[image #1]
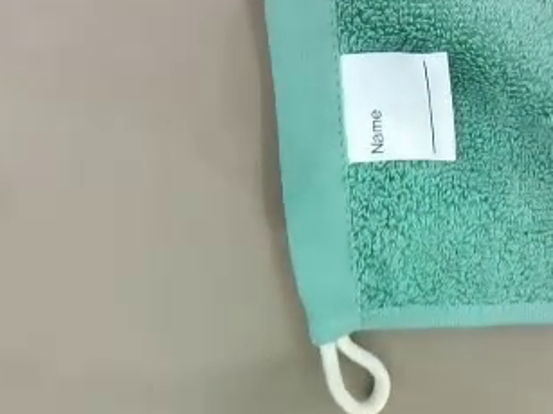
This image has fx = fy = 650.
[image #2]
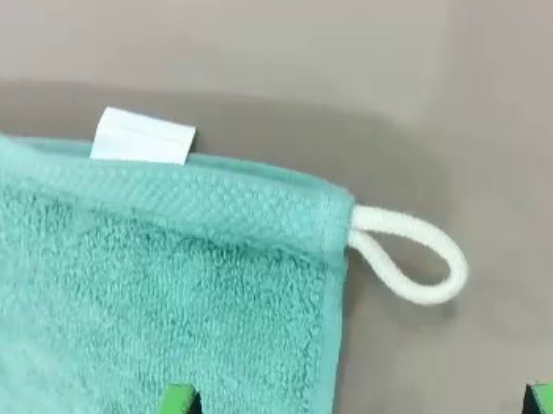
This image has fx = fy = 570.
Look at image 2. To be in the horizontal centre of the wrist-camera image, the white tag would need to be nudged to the right.
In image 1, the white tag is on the right.
